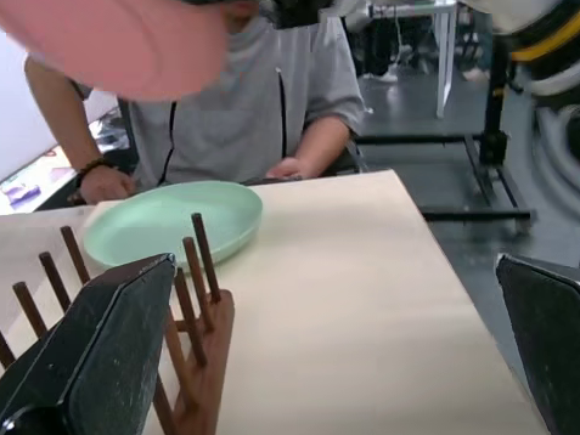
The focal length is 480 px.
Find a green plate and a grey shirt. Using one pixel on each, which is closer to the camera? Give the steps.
Green plate: pixel (170, 221), depth ≈ 55.4 cm
Grey shirt: pixel (263, 100), depth ≈ 91.6 cm
Comparison: 55.4 < 91.6
Closer: green plate
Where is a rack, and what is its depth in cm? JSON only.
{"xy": [200, 419], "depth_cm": 28.9}
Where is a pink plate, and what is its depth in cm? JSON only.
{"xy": [91, 16], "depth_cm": 27.0}
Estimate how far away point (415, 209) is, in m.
0.54
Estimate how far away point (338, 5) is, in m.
0.27
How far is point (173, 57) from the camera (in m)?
0.29
